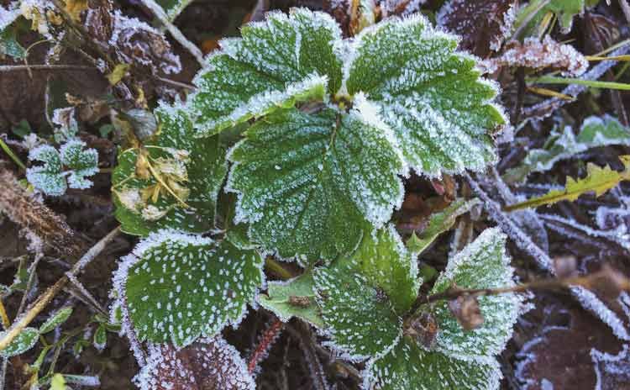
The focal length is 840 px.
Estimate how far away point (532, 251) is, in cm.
32.3
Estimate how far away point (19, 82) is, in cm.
32.1
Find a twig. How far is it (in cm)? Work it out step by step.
Position in the image: (265, 345)
Edges: (249, 371), (280, 320)
Size in pixels = sqrt((280 - 249)^2 + (371 - 320)^2) = 60 px
Physical size ≈ 2.1 cm
Distance from the camera = focal length * physical size / size in pixels = 840 * 2.1 / 60 = 29.4 cm
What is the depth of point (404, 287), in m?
0.270
